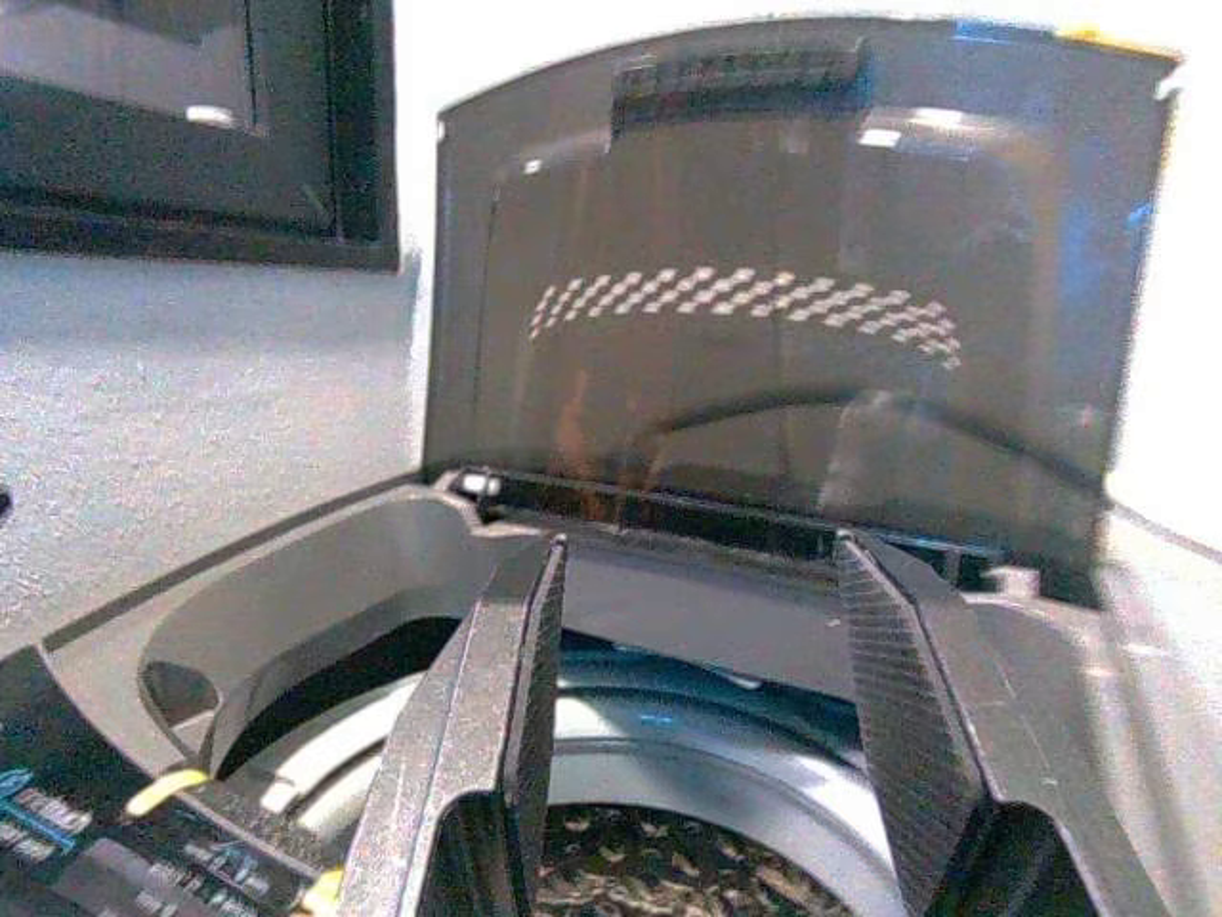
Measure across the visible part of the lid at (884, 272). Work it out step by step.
Real size ~ 41.4 cm
Edge pixels: (440, 210), (1132, 308)
Size in the image = sqrt((1132 - 440)**2 + (308 - 210)**2) = 699 px
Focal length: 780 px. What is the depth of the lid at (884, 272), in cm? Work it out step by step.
Depth = focal length * real size / size in the image = 780 * 41.4 / 699 = 46.2 cm
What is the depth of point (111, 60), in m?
0.521
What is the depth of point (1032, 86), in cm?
36.8
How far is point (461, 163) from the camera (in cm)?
52.4
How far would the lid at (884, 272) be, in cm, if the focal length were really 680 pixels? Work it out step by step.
Depth = focal length * real size / size in the image = 680 * 41.4 / 699 = 40.3 cm
